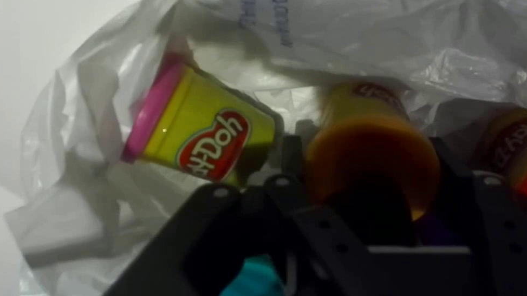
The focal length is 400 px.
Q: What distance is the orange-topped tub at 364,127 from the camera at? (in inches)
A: 5.5 in
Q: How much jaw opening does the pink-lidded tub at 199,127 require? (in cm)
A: 5.5 cm
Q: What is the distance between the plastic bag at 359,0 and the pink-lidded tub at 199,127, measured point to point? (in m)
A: 0.078 m
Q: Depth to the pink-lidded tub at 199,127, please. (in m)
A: 0.157 m
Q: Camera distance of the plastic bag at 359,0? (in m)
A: 0.147 m
